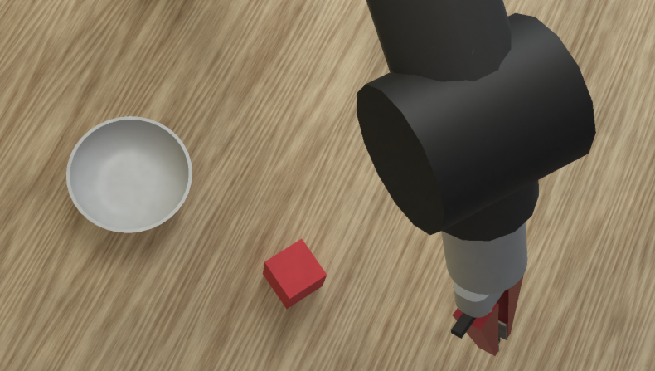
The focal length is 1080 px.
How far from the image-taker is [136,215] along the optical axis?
938mm

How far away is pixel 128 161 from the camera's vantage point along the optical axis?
3.133 ft

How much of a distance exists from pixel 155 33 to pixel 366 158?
228 millimetres

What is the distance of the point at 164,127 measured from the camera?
0.946 m

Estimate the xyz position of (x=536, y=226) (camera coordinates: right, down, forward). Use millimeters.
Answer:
(190, 37, 978)

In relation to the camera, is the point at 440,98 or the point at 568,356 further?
the point at 568,356

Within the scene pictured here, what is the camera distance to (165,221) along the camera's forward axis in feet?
3.008

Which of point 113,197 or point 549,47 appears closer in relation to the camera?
point 549,47

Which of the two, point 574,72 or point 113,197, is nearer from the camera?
point 574,72

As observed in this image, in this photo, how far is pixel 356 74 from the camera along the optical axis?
1.011 meters

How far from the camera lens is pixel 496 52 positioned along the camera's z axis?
0.603 metres

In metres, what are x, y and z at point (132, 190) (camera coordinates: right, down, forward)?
(-0.171, 0.004, 0.946)

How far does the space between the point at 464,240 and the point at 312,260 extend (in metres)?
0.251

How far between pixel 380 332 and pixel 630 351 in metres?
0.221

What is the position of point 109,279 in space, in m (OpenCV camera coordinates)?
(-0.186, 0.080, 0.922)

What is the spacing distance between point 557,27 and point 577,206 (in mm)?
183

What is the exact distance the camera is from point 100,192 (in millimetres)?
943

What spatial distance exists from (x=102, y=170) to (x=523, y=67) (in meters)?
0.464

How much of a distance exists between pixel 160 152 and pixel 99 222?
8.8cm

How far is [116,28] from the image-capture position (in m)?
1.002

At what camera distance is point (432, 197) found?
0.606 metres
